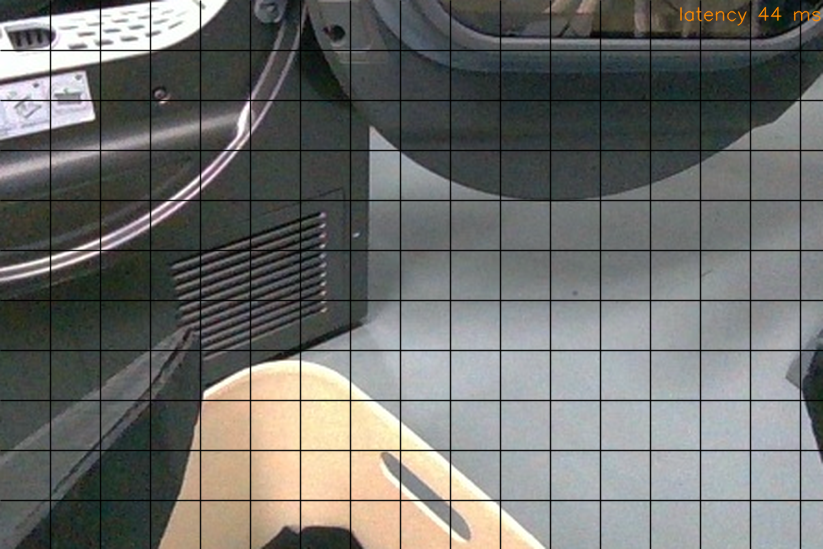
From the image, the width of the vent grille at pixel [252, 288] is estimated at 6 in.
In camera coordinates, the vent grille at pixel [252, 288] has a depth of 29 in.
